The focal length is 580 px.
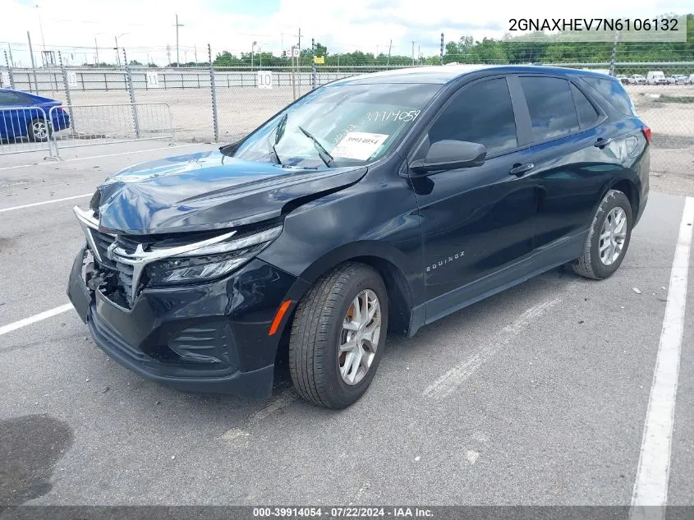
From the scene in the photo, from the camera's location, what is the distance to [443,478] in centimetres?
262

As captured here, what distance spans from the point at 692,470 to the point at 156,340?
8.38ft

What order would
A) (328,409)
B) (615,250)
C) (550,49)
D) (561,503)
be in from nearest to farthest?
(561,503)
(328,409)
(615,250)
(550,49)

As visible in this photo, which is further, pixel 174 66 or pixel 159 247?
pixel 174 66

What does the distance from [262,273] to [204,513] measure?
1.05 meters

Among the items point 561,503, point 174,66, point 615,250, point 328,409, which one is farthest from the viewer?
point 174,66

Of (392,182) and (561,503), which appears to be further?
(392,182)

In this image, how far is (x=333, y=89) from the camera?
429 centimetres

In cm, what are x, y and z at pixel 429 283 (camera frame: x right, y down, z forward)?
(49, 14, 344)

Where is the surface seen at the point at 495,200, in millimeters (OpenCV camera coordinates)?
(959, -387, 3746)

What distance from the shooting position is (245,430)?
2998 millimetres

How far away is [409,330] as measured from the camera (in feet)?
11.3

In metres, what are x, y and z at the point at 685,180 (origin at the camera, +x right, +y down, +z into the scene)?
(5.71, -1.34, 9.80)

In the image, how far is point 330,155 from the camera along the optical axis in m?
3.50

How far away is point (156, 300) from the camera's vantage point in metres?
2.65

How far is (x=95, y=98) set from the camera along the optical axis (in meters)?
29.2

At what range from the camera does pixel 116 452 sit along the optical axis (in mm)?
2816

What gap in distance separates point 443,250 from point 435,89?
1023 millimetres

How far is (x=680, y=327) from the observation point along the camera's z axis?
13.8 ft

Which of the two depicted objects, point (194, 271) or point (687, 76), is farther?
point (687, 76)

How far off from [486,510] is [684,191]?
8.19m

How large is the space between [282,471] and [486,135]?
2.45 m

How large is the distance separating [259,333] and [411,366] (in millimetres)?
1283
